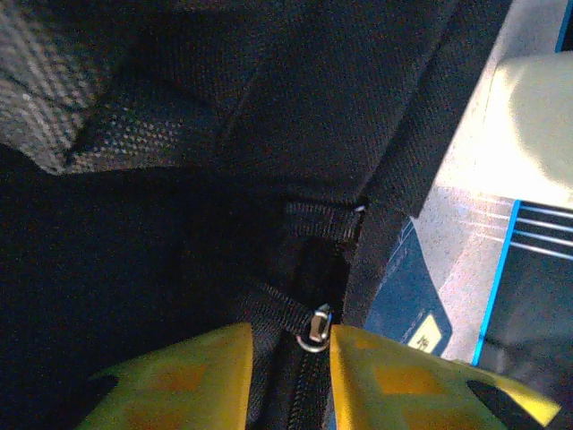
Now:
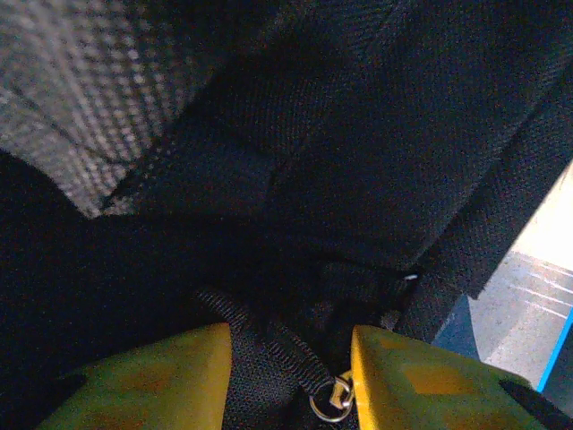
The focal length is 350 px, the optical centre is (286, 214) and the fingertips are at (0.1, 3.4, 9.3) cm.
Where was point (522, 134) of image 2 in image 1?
[433, 65]
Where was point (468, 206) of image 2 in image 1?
[397, 134]
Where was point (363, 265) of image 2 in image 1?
[318, 202]
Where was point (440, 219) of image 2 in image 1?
[375, 150]
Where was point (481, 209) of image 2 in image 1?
[409, 134]
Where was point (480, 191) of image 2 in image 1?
[405, 118]
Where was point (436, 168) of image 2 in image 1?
[364, 105]
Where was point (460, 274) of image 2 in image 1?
[401, 198]
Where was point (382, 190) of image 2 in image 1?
[320, 131]
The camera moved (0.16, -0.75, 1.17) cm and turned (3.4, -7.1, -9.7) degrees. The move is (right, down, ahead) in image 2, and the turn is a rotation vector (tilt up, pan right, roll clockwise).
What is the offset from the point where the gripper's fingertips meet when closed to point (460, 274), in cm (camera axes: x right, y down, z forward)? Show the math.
Match in image 1: (401, 198)
Lens distortion: small
Corrected for the turn = (401, 198) rotated by (-3.4, 7.1, 9.7) degrees = (451, 243)
Disparity in y = 243 − 274 = -31 px
Pixels from centre = 243 − 214 = 29 px
Depth = (focal length × move down − pixels from centre × move ahead) ÷ disparity = (350 × (-0.75) − 29 × 1.17) ÷ (-31) = (-262.5 − 33.93) ÷ (-31) = -296.43 ÷ (-31) = 9.6 cm
Right of the camera = (x − centre x) × depth ÷ focal length = (460 − 286) × 9.6 ÷ 350 = 4.8 cm
Down from the camera = (y − centre y) × depth ÷ focal length = (274 − 214) × 9.6 ÷ 350 = 1.6 cm
From the fingertips = (right, down, depth) − fingertips = (4.8, 1.6, 9.6) − (0.1, 3.4, 9.3) = (4.7, -1.8, 0.3) cm
Between the fingers? maybe
